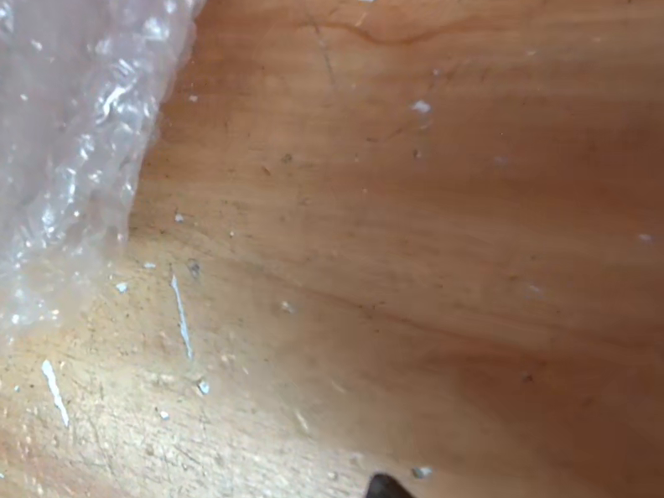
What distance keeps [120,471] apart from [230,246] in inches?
2.80

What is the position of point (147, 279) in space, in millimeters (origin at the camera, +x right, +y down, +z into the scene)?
(-51, 8, 154)

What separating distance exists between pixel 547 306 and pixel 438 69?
0.05m

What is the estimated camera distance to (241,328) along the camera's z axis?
0.15 metres

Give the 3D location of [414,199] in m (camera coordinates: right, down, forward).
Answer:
(0.016, -0.011, 0.140)

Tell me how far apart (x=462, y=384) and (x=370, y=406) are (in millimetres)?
20

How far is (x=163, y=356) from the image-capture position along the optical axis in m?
0.15

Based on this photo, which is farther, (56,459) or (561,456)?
(56,459)

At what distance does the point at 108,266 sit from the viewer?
0.16 m

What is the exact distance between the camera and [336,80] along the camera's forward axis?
142mm

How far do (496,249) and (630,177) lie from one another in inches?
1.00

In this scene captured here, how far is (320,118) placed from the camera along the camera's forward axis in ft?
0.47

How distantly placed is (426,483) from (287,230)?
0.193 feet

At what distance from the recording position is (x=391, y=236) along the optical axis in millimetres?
141

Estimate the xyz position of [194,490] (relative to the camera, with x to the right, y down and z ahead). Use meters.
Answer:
(-0.037, 0.060, 0.154)

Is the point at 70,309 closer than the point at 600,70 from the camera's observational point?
No

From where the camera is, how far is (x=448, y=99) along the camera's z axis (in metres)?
0.14

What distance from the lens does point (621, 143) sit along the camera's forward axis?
5.21 inches

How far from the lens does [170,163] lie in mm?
151
